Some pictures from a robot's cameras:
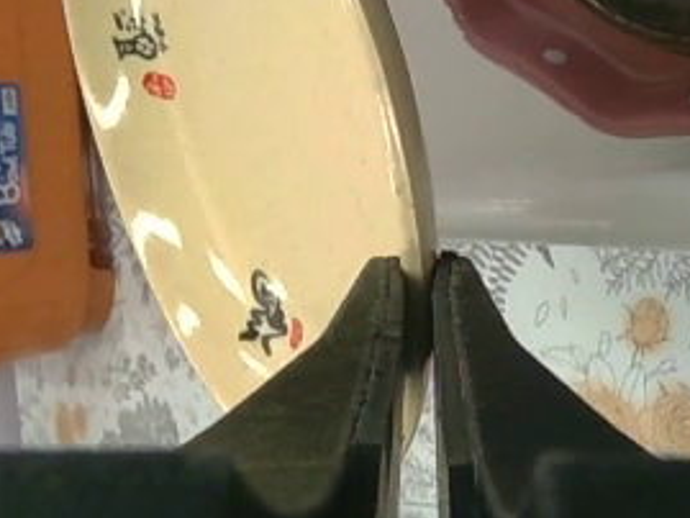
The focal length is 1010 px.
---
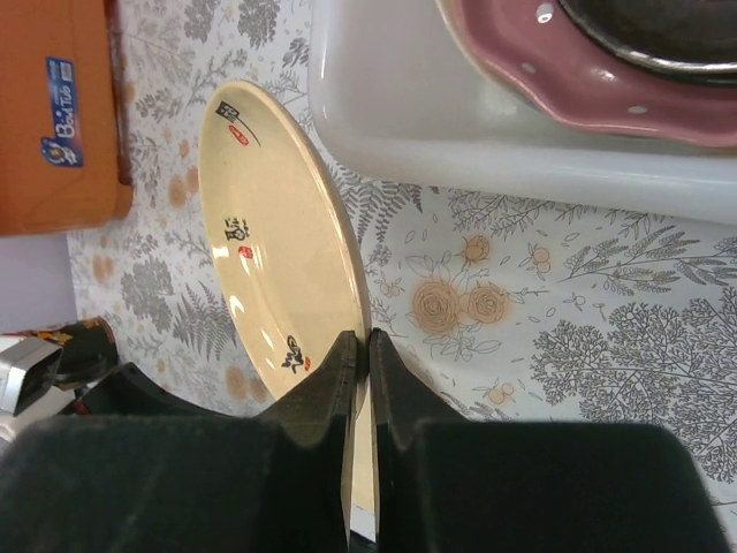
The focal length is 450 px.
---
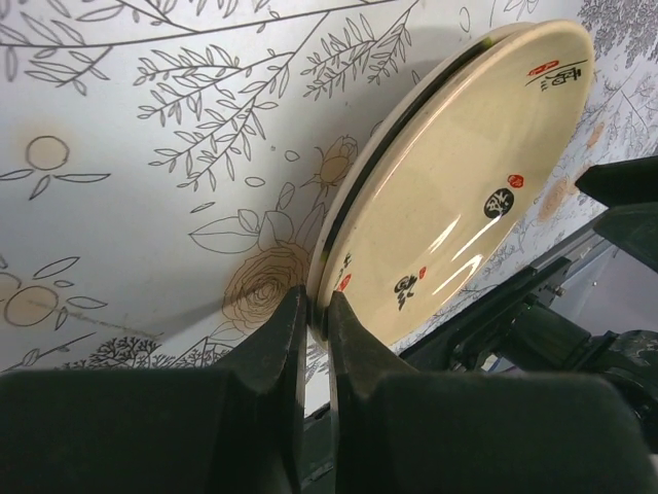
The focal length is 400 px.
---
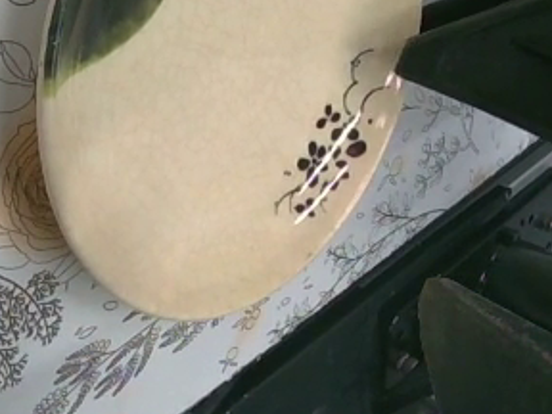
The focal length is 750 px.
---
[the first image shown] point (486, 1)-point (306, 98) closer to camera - Point (306, 98)
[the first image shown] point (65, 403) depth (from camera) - 35.5 in
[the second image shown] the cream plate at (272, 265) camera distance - 9.1 in
